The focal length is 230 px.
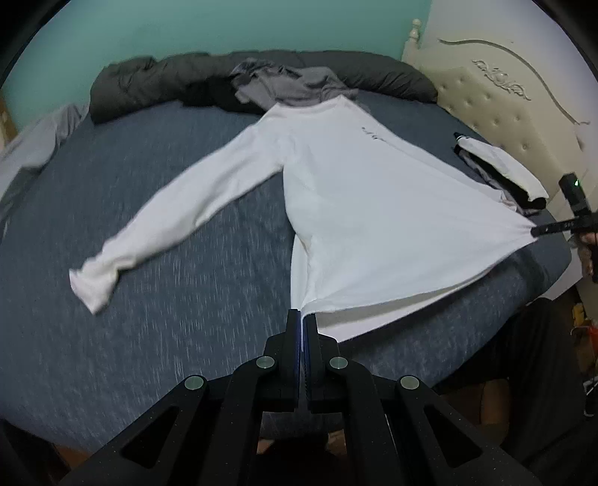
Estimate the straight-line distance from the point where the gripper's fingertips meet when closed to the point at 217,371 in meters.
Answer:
0.170

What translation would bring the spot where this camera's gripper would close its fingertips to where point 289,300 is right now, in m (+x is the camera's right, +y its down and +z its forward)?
(-0.013, 0.026, 0.166)

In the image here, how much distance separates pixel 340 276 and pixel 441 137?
842mm

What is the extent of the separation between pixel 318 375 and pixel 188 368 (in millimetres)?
222

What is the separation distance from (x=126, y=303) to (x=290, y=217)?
285mm

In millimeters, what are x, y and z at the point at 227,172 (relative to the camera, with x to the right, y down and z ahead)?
(-142, -159, 420)

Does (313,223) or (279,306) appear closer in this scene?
(279,306)

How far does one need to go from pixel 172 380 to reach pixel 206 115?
718 mm

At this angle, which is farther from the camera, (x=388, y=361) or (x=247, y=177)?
(x=247, y=177)

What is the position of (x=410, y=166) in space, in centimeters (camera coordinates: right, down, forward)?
(27.8, -21.6, 50.2)

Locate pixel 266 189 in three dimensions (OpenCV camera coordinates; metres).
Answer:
(-0.061, -0.119, 0.417)

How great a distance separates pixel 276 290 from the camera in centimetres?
30.4

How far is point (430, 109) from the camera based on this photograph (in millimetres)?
899

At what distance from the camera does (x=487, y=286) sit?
336mm

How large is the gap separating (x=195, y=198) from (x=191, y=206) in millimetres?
20

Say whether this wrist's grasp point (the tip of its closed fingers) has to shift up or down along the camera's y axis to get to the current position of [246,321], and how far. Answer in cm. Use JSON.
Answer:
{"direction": "down", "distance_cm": 4.9}

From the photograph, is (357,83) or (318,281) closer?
(318,281)

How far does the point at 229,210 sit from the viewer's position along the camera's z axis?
376mm

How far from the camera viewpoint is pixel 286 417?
8.30 inches

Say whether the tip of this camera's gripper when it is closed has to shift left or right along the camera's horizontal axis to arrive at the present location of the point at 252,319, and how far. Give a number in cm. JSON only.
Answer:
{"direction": "left", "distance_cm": 5.8}

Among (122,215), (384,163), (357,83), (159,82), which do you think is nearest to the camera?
(122,215)

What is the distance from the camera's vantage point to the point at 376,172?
46.6cm

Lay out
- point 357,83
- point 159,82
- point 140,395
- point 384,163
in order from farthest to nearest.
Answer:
point 357,83, point 159,82, point 384,163, point 140,395

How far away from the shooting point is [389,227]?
1.227 ft

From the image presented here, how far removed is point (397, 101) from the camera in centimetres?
89.7

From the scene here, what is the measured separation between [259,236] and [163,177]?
0.274 metres

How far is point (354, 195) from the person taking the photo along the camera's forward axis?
41.4cm
